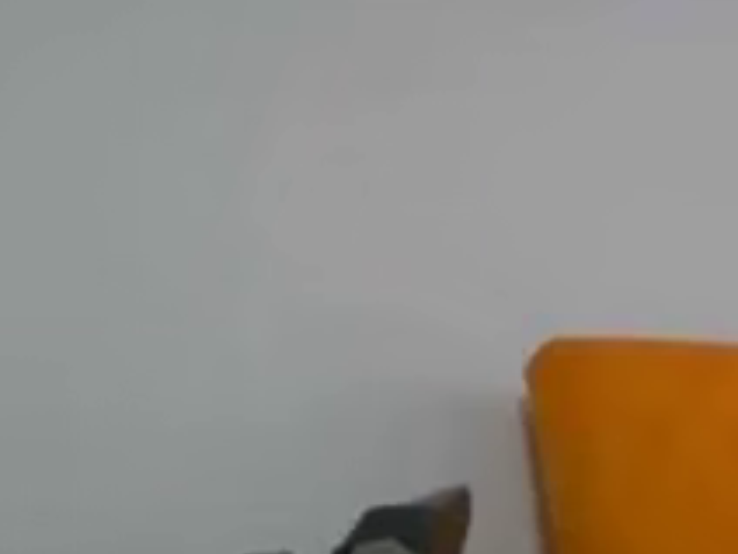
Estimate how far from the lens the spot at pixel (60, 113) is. 34.0 centimeters
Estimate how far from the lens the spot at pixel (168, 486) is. 24.8 centimeters
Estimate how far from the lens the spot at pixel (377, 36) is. 40.8 centimeters
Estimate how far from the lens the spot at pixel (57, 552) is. 23.3 centimeters
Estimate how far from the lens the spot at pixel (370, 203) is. 33.5 centimeters
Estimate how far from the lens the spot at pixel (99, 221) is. 30.7 centimeters
